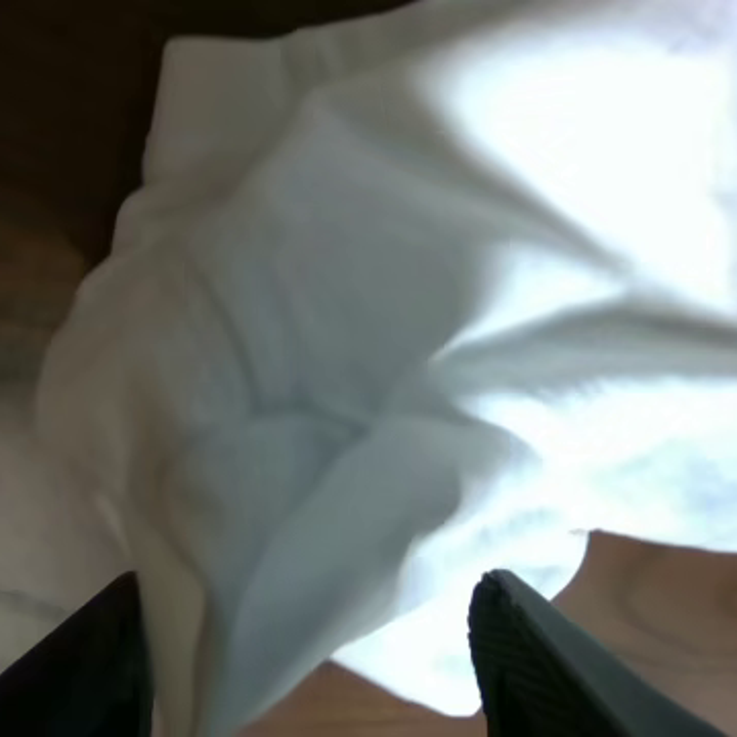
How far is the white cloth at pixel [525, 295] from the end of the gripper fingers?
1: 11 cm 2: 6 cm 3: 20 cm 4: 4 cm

1

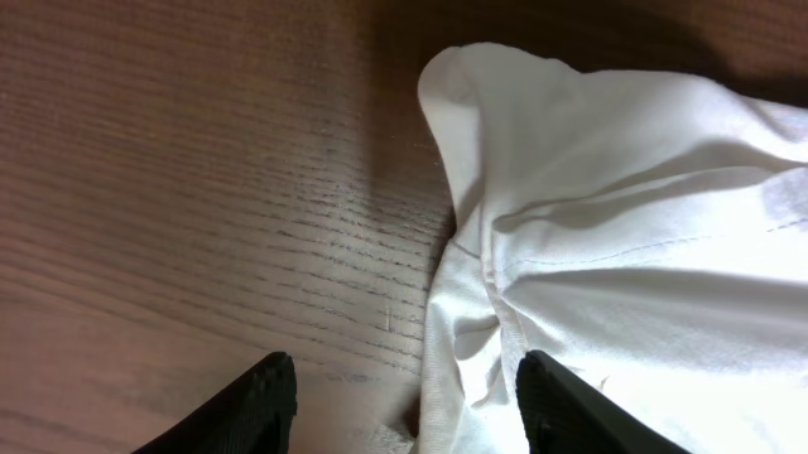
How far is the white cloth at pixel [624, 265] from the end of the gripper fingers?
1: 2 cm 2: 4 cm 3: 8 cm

3

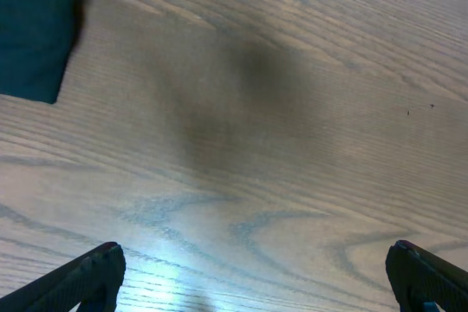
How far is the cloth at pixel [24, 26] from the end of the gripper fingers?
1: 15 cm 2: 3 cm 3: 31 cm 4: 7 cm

3

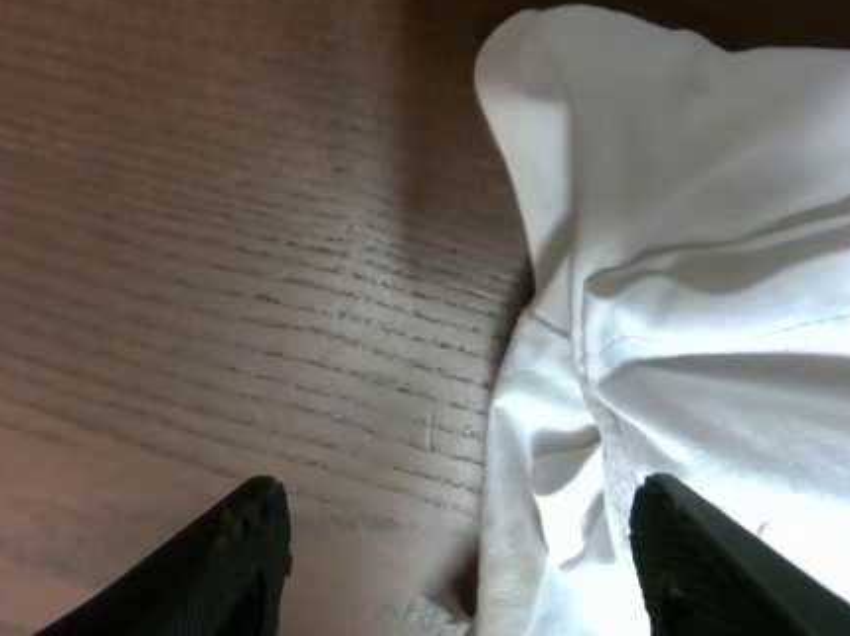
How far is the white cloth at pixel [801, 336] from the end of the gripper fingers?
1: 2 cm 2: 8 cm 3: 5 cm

2

